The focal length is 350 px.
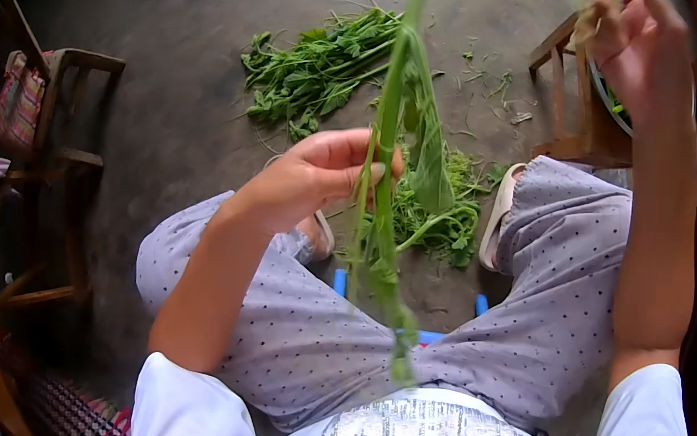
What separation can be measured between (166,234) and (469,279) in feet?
2.20

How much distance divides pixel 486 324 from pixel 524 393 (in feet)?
0.36

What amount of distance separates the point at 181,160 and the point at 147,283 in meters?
0.57

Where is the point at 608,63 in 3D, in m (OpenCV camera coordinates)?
(0.201, -0.121, 0.193)

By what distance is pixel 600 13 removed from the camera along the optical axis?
0.549 ft

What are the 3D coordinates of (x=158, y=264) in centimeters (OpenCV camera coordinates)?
(-21.0, 5.1, 33.6)

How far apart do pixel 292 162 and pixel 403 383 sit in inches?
9.31

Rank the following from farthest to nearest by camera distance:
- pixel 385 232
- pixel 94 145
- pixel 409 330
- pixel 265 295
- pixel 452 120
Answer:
pixel 94 145
pixel 452 120
pixel 265 295
pixel 409 330
pixel 385 232

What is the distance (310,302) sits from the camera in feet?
1.52

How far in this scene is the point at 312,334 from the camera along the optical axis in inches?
16.82

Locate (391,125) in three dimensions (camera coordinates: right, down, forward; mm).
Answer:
(32, -69, 251)

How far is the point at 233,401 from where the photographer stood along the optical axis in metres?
0.29

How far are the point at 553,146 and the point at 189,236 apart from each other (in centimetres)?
64.7

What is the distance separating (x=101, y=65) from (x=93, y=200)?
0.41 meters

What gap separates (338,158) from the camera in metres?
0.26

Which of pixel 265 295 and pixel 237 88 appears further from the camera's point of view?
pixel 237 88

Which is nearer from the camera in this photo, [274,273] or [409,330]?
[409,330]

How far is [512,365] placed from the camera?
36.6 cm

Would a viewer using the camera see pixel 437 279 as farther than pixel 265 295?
Yes

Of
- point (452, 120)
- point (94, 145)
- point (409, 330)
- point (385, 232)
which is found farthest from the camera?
point (94, 145)

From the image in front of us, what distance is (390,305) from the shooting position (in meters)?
0.29

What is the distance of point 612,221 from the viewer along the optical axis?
0.27 metres

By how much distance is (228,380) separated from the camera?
0.37m
